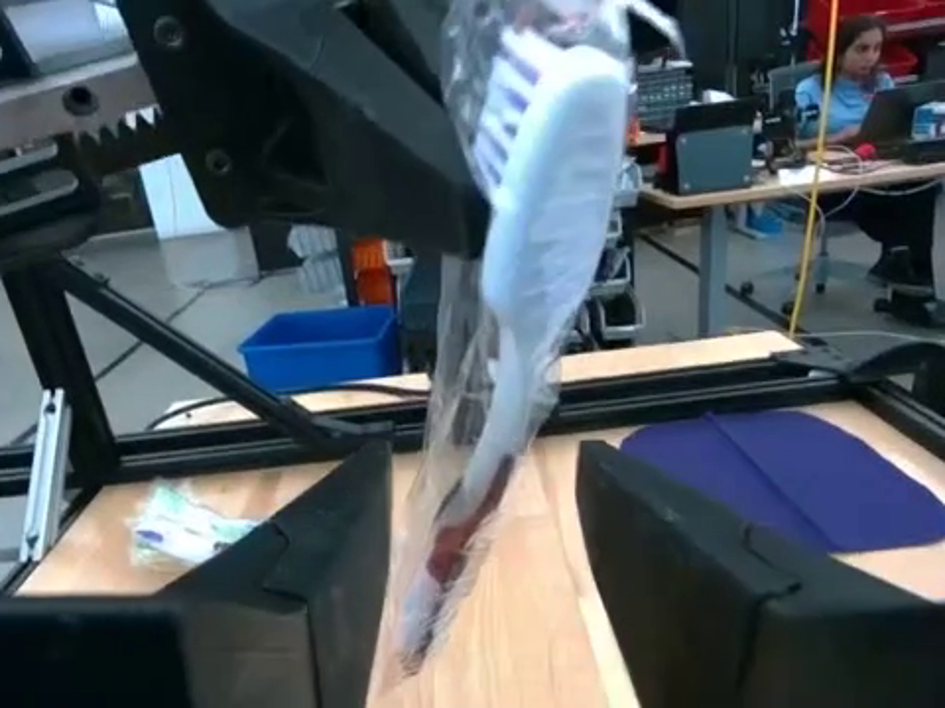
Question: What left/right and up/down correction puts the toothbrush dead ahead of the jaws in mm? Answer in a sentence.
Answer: For a straight-on approach to the toothbrush, shift the end effector 2 millimetres to the right and 53 millimetres up.

